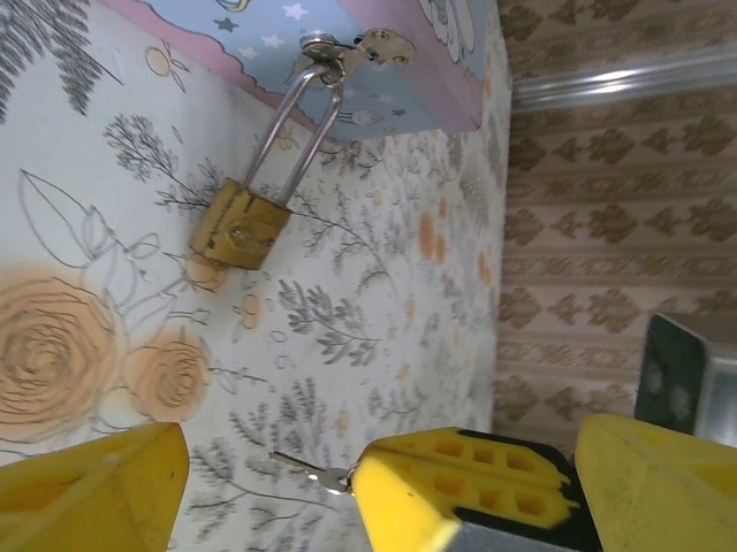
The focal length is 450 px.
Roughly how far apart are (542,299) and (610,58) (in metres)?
0.417

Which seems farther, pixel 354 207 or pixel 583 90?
pixel 583 90

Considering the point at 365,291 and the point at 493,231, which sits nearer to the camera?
the point at 365,291

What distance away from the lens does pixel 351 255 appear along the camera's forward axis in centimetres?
25.0

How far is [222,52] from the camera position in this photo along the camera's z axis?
143 millimetres

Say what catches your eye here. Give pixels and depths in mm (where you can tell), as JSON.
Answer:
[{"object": "small silver key", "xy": [302, 467]}, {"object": "pale blue tin box", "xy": [438, 86], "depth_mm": 159}, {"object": "small brass padlock", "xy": [240, 224], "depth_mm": 143}]

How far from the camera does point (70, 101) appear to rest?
11.2 centimetres

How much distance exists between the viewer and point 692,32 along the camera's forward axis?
667 mm

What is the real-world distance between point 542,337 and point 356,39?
2.096 feet

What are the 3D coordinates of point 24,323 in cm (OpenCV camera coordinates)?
(-8.1, 1.1, 10.3)

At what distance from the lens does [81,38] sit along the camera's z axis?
0.114m

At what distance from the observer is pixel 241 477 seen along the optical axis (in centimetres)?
17.0

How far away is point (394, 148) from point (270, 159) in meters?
0.139

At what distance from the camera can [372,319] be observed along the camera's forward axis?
0.274m

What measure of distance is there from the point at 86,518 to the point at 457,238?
0.420 metres

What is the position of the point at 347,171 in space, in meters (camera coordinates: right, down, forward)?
(-0.014, -0.057, 0.245)

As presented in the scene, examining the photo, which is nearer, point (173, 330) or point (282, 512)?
point (173, 330)

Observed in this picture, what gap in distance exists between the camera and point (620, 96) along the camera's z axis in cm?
75.3
